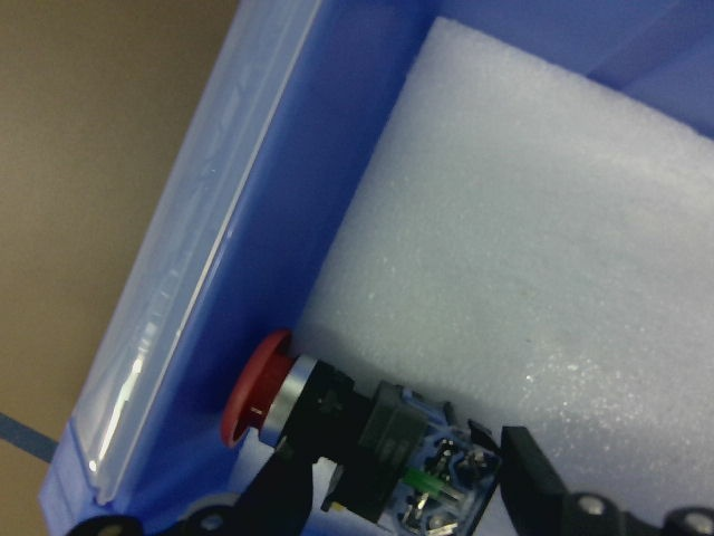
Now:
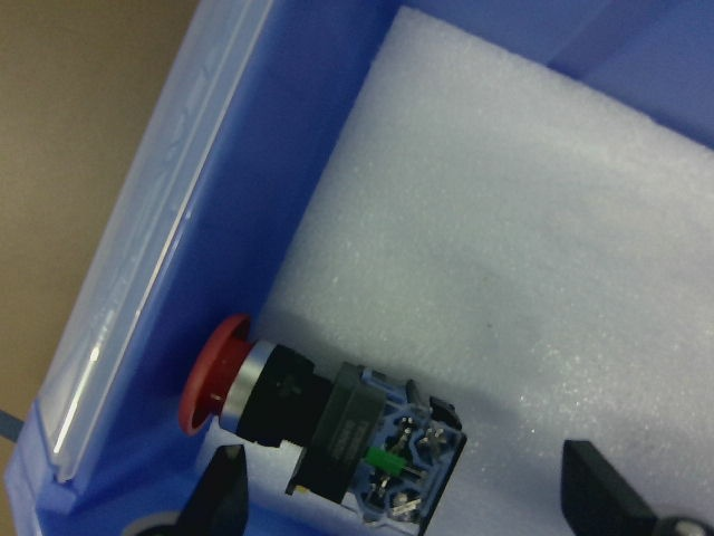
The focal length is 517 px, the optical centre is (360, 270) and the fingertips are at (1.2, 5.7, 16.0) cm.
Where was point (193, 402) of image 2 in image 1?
[236, 415]
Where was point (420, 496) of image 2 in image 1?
[456, 520]
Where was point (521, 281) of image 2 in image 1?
[560, 296]
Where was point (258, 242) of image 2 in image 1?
[295, 258]
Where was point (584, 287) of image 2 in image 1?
[624, 301]
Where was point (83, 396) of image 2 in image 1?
[126, 410]
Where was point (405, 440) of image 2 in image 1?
[445, 462]
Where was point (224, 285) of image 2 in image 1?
[264, 300]
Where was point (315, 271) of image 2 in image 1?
[350, 287]
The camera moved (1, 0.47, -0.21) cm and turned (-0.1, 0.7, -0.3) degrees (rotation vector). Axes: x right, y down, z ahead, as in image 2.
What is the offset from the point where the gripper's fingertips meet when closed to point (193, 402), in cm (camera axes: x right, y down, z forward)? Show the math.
In image 1: (236, 415)
Lens distortion: small
Corrected for the turn = (236, 415) rotated by (0.1, -0.7, 0.3) degrees = (229, 414)
Shift in x = 229 - 193 = 36 px
Pixels from centre = 229 - 360 = -131 px
Depth = (focal length * move right - pixels from centre * move ahead) / shift = (517 * 1 - (-131) * (-0.21)) / 36 = (517 - 27.51) / 36 = 489.49 / 36 = 13.6 cm
Right of the camera = (x - centre x) * depth / focal length = (193 - 360) * 13.6 / 517 = -4.4 cm
Down from the camera = (y - centre y) * depth / focal length = (402 - 270) * 13.6 / 517 = 3.5 cm
From the fingertips = (right, down, depth) - fingertips = (-4.4, 3.5, 13.6) - (1.2, 5.7, 16.0) = (-5.6, -2.2, -2.4) cm
Between the fingers? no
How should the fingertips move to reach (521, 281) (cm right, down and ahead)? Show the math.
In image 1: (560, 296)
Lens distortion: small
Corrected for the turn = (560, 296) rotated by (0.1, -0.7, 0.3) degrees = (553, 296)
Shift in x = 553 - 521 = 32 px
Pixels from centre = 553 - 360 = 193 px
Depth = (focal length * move right - pixels from centre * move ahead) / shift = (517 * 1 - 193 * (-0.21)) / 32 = (517 - (-40.53)) / 32 = 557.53 / 32 = 17.4 cm
Right of the camera = (x - centre x) * depth / focal length = (521 - 360) * 17.4 / 517 = 5.4 cm
Down from the camera = (y - centre y) * depth / focal length = (281 - 270) * 17.4 / 517 = 0.4 cm
From the fingertips = (right, down, depth) - fingertips = (5.4, 0.4, 17.4) - (1.2, 5.7, 16.0) = (4.2, -5.3, 1.4) cm
Between the fingers? no
